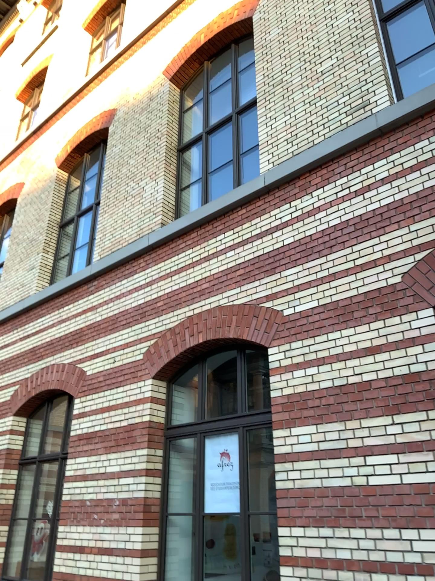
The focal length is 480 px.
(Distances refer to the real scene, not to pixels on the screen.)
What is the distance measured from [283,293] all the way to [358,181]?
128cm

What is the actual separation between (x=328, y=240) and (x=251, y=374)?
1.56m

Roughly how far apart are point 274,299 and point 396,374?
144 cm

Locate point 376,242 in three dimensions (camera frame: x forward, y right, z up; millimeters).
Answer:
(4254, 1410, 367)

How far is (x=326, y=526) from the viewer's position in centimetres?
372

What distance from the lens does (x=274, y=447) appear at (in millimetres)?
4258

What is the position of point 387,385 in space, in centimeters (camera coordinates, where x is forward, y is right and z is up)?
(375, 133, -79)

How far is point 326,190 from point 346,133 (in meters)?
0.61

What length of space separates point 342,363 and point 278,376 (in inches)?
26.1

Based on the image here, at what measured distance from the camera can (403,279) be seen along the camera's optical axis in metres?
3.96

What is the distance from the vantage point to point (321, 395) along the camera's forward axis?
411cm

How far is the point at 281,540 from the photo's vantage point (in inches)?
157

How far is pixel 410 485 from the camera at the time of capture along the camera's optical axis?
3.41 metres

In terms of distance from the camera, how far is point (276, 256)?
4941 millimetres

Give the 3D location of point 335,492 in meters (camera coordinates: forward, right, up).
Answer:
(3.76, 0.93, -1.62)

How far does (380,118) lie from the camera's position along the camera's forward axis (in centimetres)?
461

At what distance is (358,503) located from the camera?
3.61 metres
